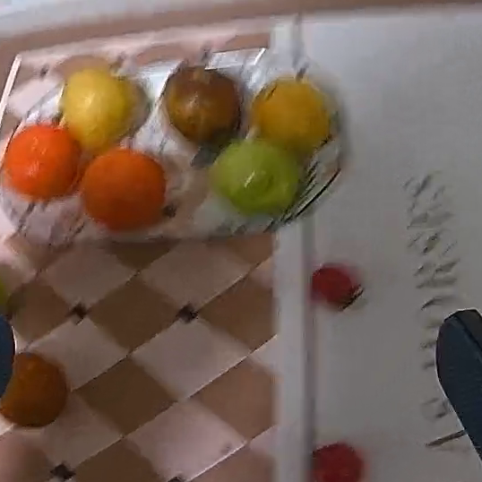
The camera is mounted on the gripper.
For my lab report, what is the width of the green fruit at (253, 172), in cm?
5.5 centimeters.
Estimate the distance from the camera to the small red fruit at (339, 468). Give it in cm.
27.7 centimeters.
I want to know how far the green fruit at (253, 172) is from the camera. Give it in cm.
34.7 centimeters.
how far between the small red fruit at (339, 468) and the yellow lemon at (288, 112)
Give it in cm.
22.7 centimeters.
